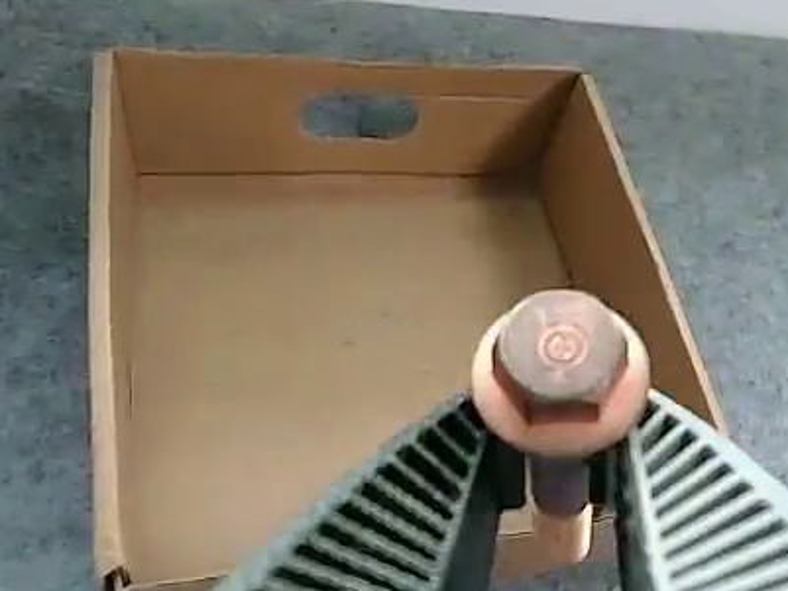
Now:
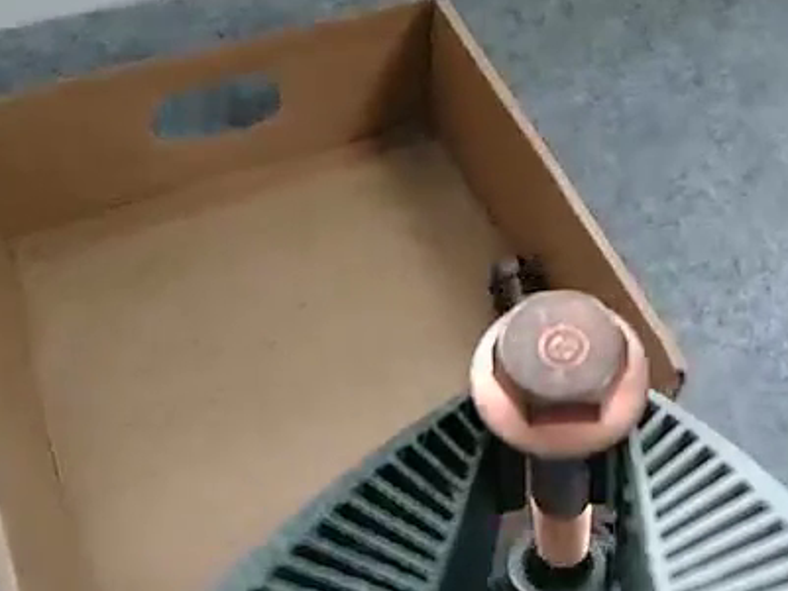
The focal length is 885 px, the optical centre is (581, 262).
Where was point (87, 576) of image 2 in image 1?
[132, 515]
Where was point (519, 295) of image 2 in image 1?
hidden
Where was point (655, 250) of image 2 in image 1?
[710, 357]
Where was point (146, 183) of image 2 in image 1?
[270, 164]
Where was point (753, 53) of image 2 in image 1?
out of view
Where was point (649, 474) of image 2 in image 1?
on the gripper
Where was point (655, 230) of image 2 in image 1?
[712, 339]
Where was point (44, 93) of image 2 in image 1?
[220, 61]
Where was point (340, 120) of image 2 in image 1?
[456, 157]
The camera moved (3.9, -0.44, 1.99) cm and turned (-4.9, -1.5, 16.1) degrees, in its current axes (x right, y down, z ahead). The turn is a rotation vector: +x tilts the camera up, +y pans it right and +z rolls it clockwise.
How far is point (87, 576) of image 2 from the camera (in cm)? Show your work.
Match in image 1: (132, 515)
Lens distortion: small
Without the rotation = (132, 515) rotated by (4.9, 1.5, -16.1) degrees = (245, 540)
Shift in x = 245 − 87 = 158 px
Pixels from centre = 245 − 581 = -336 px
Depth = (focal length × move right − pixels from centre × move ahead) ÷ shift = (885 × 3.9 − (-336) × 1.99) ÷ 158 = (3451.5 − (-668.64)) ÷ 158 = 4120.14 ÷ 158 = 26.1 cm
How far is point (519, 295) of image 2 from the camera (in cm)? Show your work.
Match in image 1: hidden, so can't triangulate
Depth ≈ 32.2 cm
